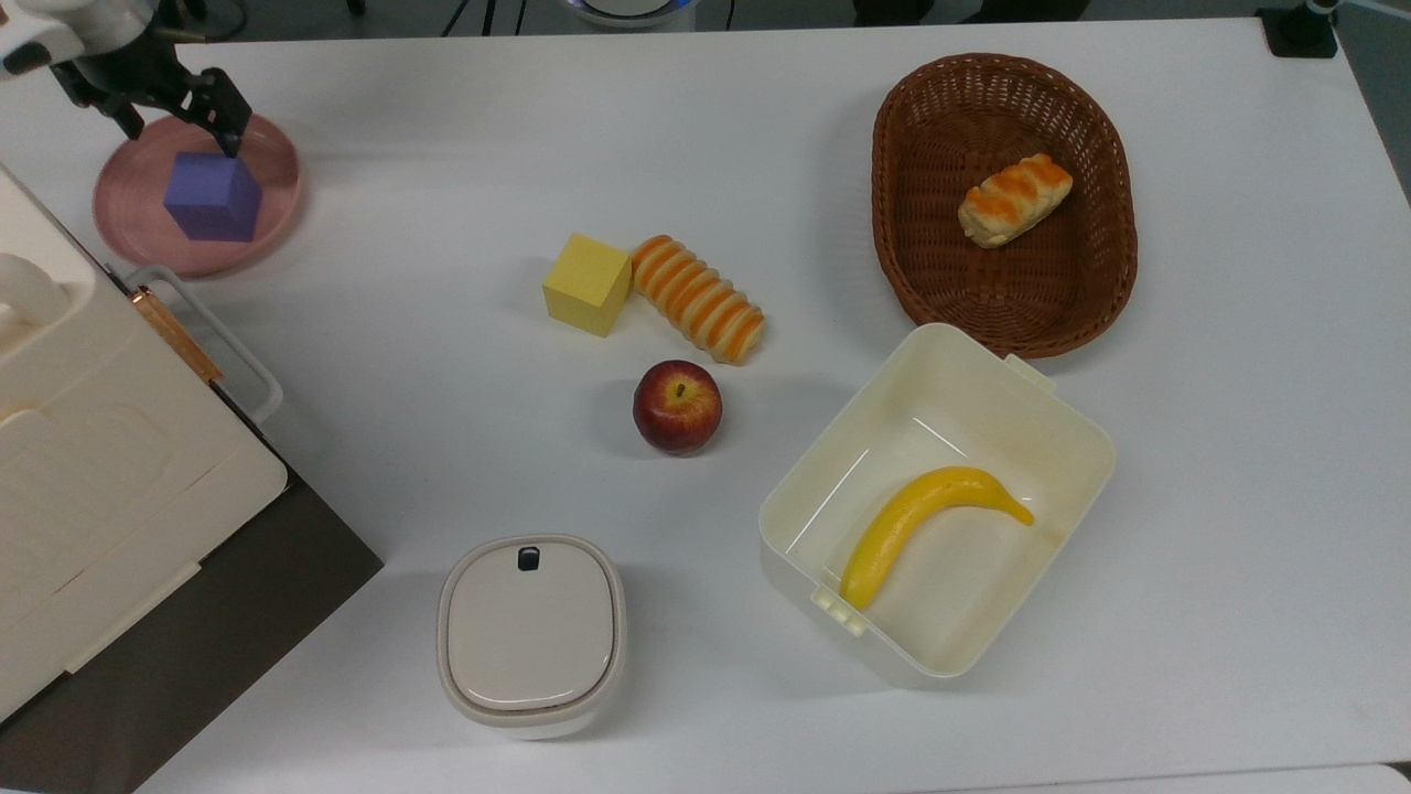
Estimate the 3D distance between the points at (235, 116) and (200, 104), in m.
0.028
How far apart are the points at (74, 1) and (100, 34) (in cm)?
3.5
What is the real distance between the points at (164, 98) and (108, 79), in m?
0.055
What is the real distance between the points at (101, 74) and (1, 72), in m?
0.070
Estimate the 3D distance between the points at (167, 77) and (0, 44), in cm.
12.1
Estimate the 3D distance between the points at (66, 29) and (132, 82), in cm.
7.4
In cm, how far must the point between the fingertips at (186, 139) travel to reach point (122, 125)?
5.1
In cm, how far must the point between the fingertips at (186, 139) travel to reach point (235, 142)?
5.8
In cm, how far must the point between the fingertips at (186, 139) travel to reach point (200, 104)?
7.6
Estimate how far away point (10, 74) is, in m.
0.717
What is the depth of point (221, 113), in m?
0.835
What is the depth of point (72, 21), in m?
0.702
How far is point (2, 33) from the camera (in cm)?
70.0
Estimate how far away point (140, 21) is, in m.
0.740
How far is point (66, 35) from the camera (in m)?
0.709
